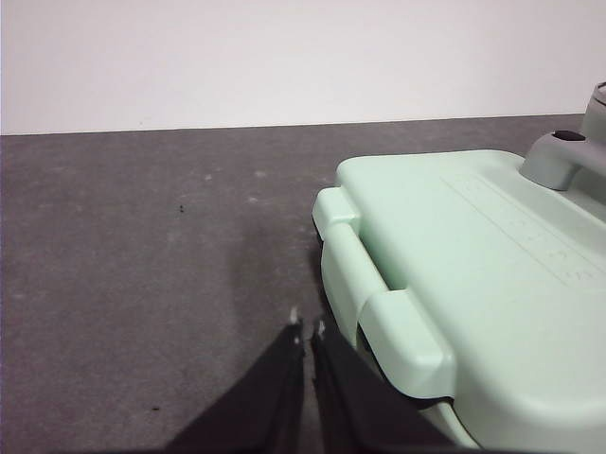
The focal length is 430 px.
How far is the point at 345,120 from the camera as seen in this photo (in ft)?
2.411

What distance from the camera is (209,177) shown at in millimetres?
523

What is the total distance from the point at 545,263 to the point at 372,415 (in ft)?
0.621

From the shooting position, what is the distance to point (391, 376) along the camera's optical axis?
7.52 inches

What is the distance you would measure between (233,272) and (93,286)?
0.351 feet

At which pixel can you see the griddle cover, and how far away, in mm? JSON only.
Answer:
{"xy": [473, 285], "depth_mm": 209}

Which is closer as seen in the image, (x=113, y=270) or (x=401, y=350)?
(x=401, y=350)

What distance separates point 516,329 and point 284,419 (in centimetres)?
13.6

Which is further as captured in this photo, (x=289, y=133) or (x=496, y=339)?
(x=289, y=133)

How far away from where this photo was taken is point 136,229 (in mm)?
412

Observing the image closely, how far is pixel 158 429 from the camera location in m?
0.235

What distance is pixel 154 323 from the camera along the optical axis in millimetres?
304

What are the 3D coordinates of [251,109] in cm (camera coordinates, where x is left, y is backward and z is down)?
(9.4, -68.5, -18.8)

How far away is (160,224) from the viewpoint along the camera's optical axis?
421mm

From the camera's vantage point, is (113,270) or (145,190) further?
(145,190)

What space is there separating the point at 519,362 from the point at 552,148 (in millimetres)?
184

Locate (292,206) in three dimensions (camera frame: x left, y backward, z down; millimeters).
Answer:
(20, -463, -23)

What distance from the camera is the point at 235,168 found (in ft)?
1.804
